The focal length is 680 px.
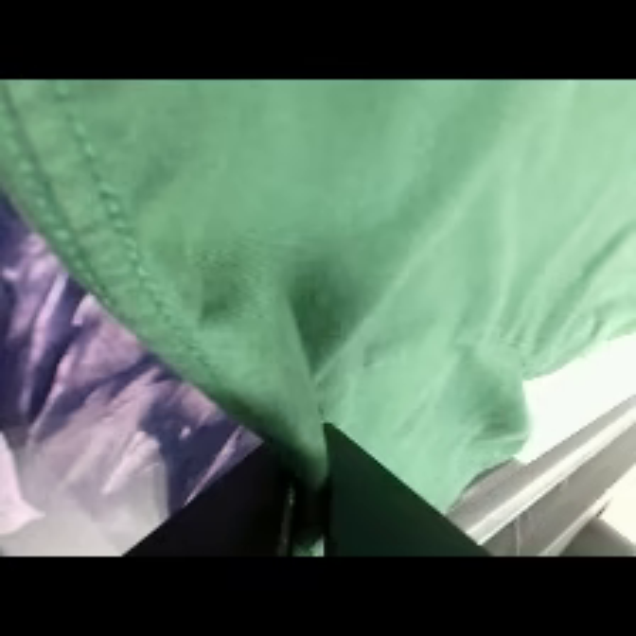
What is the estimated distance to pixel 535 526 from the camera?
1.961ft

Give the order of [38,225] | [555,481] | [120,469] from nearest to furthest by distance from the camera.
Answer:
[38,225]
[120,469]
[555,481]

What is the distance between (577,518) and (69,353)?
0.643m

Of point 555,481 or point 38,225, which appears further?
point 555,481

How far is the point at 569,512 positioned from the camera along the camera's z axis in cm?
65.8

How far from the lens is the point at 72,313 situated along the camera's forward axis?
5.48 inches

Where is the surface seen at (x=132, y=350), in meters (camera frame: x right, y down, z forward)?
(-0.038, 0.005, 0.156)

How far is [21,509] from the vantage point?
0.157 meters

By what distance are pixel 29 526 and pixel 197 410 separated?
0.050 m

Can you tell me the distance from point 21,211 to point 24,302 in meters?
0.019

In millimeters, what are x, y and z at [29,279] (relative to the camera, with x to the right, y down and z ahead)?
(-50, -9, 128)

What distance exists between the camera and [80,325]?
0.142 m

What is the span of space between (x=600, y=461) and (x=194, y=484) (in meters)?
0.632

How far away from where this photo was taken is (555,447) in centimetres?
55.8

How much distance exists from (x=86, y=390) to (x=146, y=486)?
4.5cm

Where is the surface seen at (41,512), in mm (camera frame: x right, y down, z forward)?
(-61, 44, 162)

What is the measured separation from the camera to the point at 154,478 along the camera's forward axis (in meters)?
0.187

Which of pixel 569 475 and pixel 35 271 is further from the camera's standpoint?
pixel 569 475

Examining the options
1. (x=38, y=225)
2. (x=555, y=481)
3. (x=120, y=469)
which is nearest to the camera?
(x=38, y=225)

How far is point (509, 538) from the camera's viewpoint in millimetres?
560

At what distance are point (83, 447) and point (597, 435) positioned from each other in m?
0.587

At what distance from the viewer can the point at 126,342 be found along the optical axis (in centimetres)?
15.4
